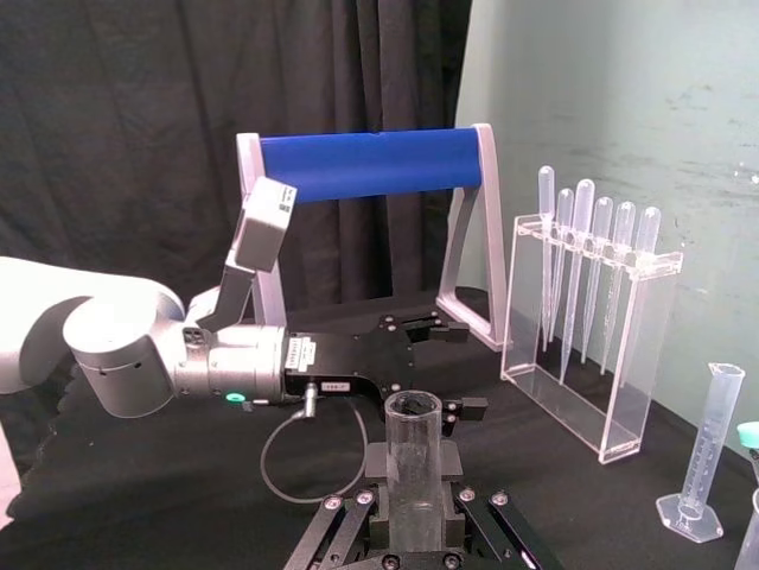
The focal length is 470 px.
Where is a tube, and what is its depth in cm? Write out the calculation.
Location: (422, 432)
Edges: (387, 471), (440, 471)
Size in pixels = 440 - 387 = 53 px
Physical size ≈ 1.7 cm
Depth = focal length · physical size / size in pixels = 470 · 1.7 / 53 = 15.1 cm
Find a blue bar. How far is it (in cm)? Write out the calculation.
Location: (330, 166)
Edges: (369, 133), (373, 195)
Size in pixels = √((373 - 369)² + (195 - 133)²) = 62 px
Physical size ≈ 6.9 cm
Depth = focal length · physical size / size in pixels = 470 · 6.9 / 62 = 52.3 cm
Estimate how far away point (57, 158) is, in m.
1.085
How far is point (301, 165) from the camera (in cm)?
50.3
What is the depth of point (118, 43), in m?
1.021
